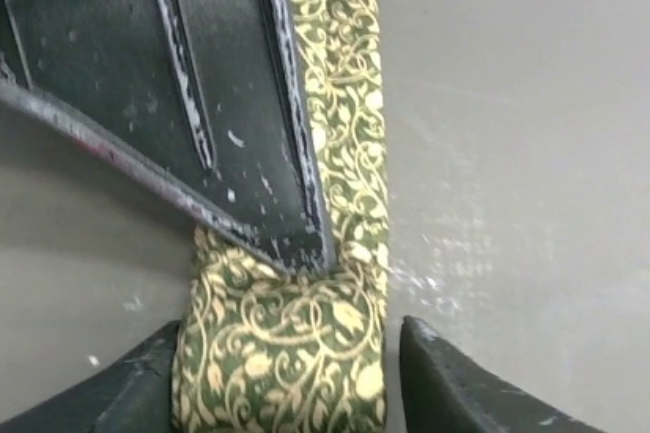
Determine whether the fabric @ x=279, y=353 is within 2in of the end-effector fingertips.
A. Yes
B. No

A. Yes

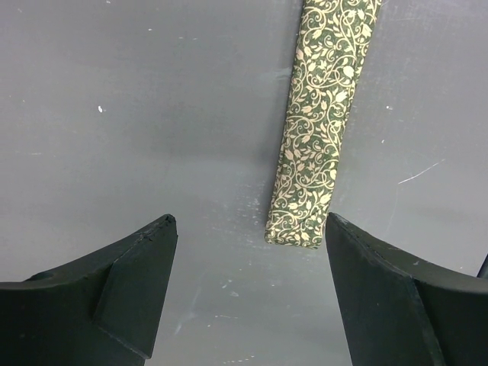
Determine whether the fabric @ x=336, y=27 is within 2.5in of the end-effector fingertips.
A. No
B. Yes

A. No

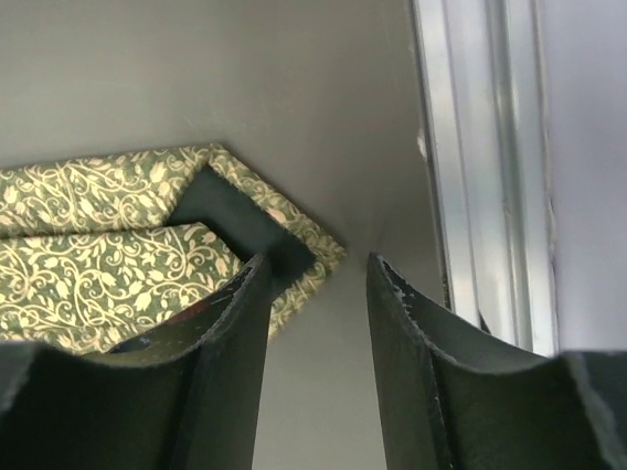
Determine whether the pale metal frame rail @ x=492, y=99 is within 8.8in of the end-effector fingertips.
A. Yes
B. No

A. Yes

